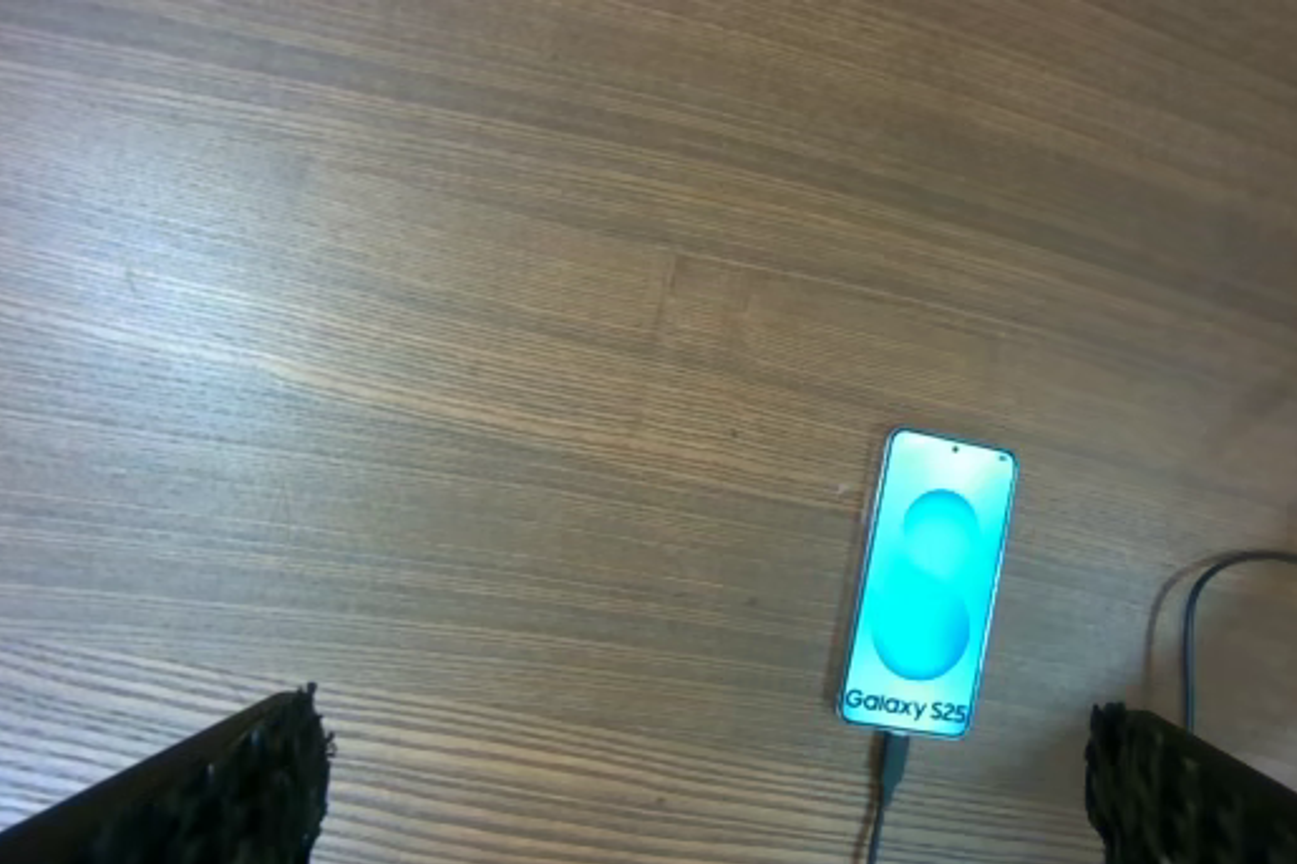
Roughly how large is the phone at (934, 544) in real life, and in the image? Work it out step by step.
Physical span ≈ 14.5 cm
Edges: (903, 732), (952, 439)
Span in the image = sqrt((952 - 903)^2 + (732 - 439)^2) = 297 px
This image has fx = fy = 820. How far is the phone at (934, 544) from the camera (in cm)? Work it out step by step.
Depth = focal length * physical span / span in the image = 820 * 14.5 / 297 = 40.0 cm
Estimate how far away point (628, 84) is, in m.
0.380
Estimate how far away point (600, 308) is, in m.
0.377
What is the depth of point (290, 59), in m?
0.351
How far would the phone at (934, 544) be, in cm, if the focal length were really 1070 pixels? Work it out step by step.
Depth = focal length * physical span / span in the image = 1070 * 14.5 / 297 = 52.2 cm
